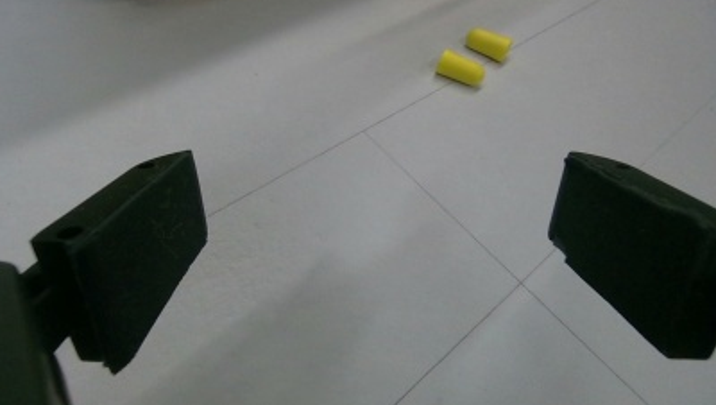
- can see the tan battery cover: No
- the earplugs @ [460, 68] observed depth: 198 millimetres
